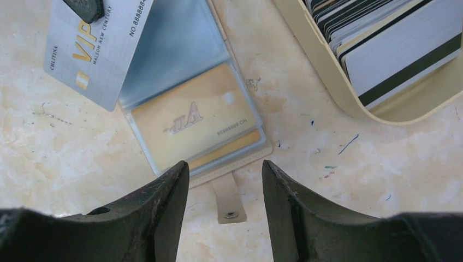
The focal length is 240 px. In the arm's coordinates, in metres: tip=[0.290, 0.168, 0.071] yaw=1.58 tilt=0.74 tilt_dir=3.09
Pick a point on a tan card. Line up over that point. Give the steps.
Tan card: pixel (190, 120)
Where the gripper would land: (223, 152)
Offset right in the picture ~ -0.026 m
Offset up in the picture ~ 0.025 m
Picture right, in the arm's axes = (cos(yaw), sin(yaw)) = (cos(1.58), sin(1.58)) = (-0.009, 1.000)
Picture up, in the arm's axes = (-sin(yaw), cos(yaw)) = (-1.000, -0.009)
Move = offset right * picture right + offset up * picture up = -0.026 * (-0.009, 1.000) + 0.025 * (-1.000, -0.009) = (-0.025, -0.026) m
Target = tip + move = (0.290, 0.168) + (-0.025, -0.026) = (0.265, 0.142) m
Distance to move = sqrt((-0.025)**2 + (-0.026)**2) = 0.036 m
Lined up before moving (within 0.02 m)? 0.036 >= 0.02, so no
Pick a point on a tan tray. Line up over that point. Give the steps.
Tan tray: pixel (431, 94)
Where the gripper would land: (223, 152)
Offset right in the picture ~ 0.154 m
Offset up in the picture ~ 0.046 m
Picture right, in the arm's axes = (cos(yaw), sin(yaw)) = (cos(1.58), sin(1.58)) = (-0.009, 1.000)
Picture up, in the arm's axes = (-sin(yaw), cos(yaw)) = (-1.000, -0.009)
Move = offset right * picture right + offset up * picture up = 0.154 * (-0.009, 1.000) + 0.046 * (-1.000, -0.009) = (-0.047, 0.154) m
Target = tip + move = (0.290, 0.168) + (-0.047, 0.154) = (0.243, 0.322) m
Distance to move = sqrt((-0.047)**2 + 0.154**2) = 0.161 m
Lined up before moving (within 0.02 m)? 0.161 >= 0.02, so no
